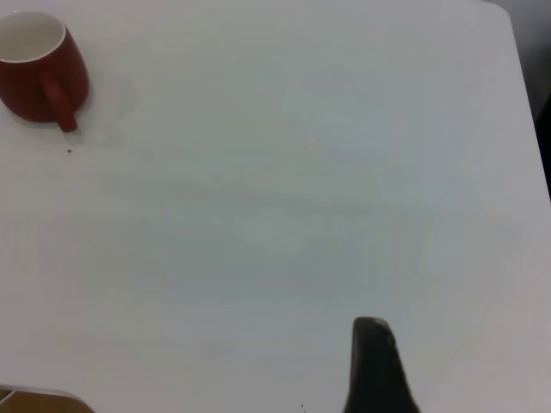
Prompt: What's the range from the camera to the spot at (491, 130)? I need it in cm. No need to be exact. Format: JSON
Response: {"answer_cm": 60}

Prompt: Give the depth of the spot at (24, 294) relative to the camera. I need it in cm. No need to be exact. Format: JSON
Response: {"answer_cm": 48}

Prompt: The spot at (24, 294) from the spot at (214, 370), distance? I need it in cm. No need to be exact. Format: JSON
Response: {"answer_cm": 19}

Prompt: the spot at (246, 371) further from lens than the spot at (116, 206)
Format: JSON
Response: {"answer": false}

Prompt: Tell me how far into the scene the spot at (214, 370) sits, measured from the camera. I need it in cm. No need to be exact. Format: JSON
Response: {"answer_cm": 45}

Prompt: Order the spot at (239, 38) and the spot at (440, 373) by distance to the camera: which is closest? Format: JSON
Response: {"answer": "spot at (440, 373)"}

Prompt: How far would I have to move to get from the spot at (239, 38) to the spot at (491, 130) in a straight line? I need it in cm. No need to be exact. Format: JSON
Response: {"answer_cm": 32}

Prompt: How far is the spot at (440, 373) from the spot at (246, 371)? I need it in cm. No need to be exact. Format: JSON
Response: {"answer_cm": 17}

